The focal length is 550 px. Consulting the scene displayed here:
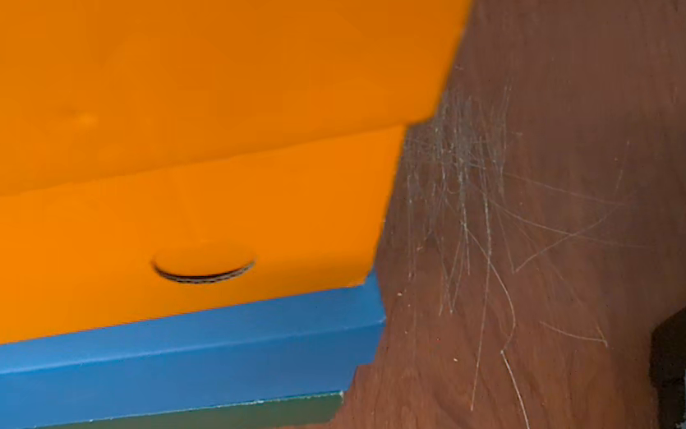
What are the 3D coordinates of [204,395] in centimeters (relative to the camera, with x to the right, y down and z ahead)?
(-5.5, 6.6, 20.7)

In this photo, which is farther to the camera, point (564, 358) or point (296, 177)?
point (564, 358)

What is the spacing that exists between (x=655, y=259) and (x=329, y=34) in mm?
433

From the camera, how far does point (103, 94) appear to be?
0.07m

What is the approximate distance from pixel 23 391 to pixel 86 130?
0.13 m

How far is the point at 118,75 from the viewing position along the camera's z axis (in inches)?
2.71

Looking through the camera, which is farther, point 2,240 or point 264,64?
point 2,240

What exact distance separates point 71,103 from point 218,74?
20 mm

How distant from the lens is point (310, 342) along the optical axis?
0.537ft

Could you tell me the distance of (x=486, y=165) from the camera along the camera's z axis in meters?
0.47

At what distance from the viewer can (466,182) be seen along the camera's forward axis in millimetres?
461

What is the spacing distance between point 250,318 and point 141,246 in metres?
0.05

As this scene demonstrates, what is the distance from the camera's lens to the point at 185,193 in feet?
0.33

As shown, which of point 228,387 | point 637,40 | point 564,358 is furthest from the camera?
point 637,40

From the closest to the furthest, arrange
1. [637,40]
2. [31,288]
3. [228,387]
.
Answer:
[31,288] → [228,387] → [637,40]

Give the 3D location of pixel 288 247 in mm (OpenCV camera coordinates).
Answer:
(-14, 7, 129)

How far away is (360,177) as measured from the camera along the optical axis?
0.11m

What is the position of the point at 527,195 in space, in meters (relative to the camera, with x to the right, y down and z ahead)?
(0.134, -0.012, 0.459)

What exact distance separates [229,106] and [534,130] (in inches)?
17.35

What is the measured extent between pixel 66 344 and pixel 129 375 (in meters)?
0.03

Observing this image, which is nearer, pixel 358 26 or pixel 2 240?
pixel 358 26

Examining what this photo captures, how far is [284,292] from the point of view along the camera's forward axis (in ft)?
0.50

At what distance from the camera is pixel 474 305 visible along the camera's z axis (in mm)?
417
